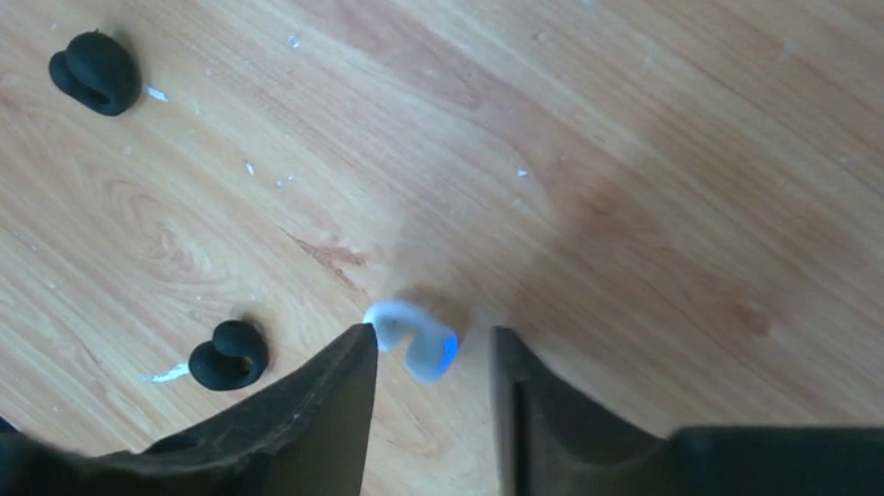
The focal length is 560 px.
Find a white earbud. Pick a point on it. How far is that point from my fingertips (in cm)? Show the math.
Where the fingertips would meet: pixel (431, 338), depth ≈ 14.9 cm
White earbud: pixel (400, 318), depth ≈ 16.4 cm
Ahead = object depth - fingertip depth = 16.4 - 14.9 = 1.5 cm
Right of the fingertips ≈ -1.0 cm
Down from the fingertips ≈ -0.4 cm
Total distance = √(ahead² + right² + down²) = √(1.5² + (-1.0)² + (-0.4)²) = 1.8 cm
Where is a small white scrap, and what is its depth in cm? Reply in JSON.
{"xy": [156, 377], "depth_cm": 22.1}
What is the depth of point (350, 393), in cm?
11.3
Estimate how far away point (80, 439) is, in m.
0.26
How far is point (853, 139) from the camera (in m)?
0.11
